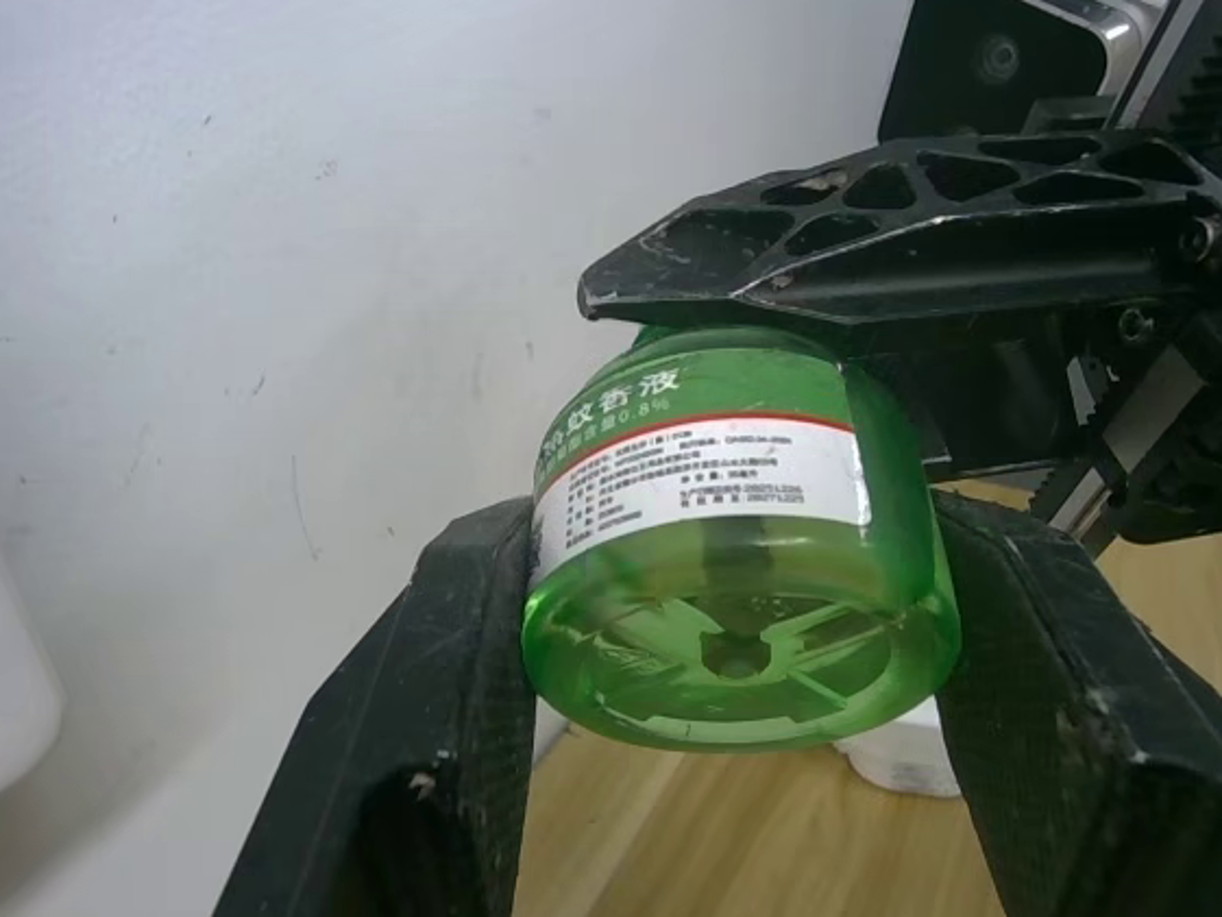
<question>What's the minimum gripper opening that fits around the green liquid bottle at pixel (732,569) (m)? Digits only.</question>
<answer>0.038</answer>
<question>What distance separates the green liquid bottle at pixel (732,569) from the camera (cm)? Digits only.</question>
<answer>7.1</answer>
